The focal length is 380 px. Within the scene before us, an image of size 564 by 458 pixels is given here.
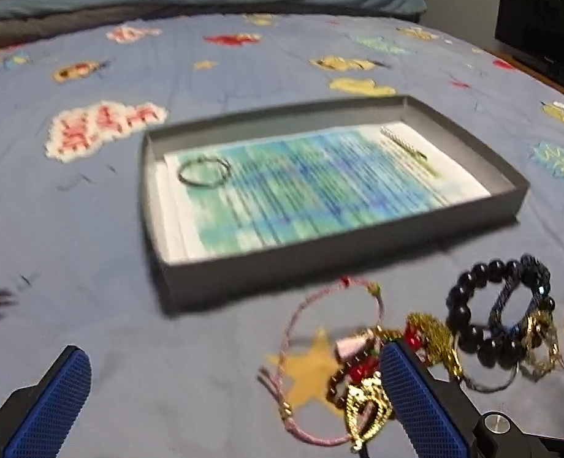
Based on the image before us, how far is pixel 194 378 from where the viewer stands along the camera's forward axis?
17.6 cm

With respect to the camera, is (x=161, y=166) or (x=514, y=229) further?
(x=161, y=166)

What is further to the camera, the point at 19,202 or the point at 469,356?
the point at 19,202

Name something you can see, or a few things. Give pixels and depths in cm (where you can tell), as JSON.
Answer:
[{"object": "shallow grey cardboard tray", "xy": [507, 183]}, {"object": "slim gold bar", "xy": [406, 143], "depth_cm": 37.5}, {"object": "thin dark ring bracelet", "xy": [203, 172]}, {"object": "blue-green paper sheet", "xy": [311, 189], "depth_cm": 31.0}]

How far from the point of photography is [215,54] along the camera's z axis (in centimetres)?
65.4

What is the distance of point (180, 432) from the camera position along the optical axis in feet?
0.503

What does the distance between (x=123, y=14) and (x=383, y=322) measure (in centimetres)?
115.7

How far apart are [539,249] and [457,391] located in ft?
0.810

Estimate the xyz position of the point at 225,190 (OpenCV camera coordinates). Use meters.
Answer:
(-0.046, -0.031, 0.304)

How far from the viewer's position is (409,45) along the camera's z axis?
0.829 meters

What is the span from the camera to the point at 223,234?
10.30 inches

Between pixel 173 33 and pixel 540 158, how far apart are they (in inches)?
32.60

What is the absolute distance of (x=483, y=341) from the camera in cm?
19.2

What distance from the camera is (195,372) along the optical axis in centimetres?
17.9

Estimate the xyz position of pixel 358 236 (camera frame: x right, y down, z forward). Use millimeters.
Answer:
(46, 4, 222)

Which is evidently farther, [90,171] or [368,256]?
[90,171]

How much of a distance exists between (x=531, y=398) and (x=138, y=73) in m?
0.666

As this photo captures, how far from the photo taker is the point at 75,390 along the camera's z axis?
3.44 inches
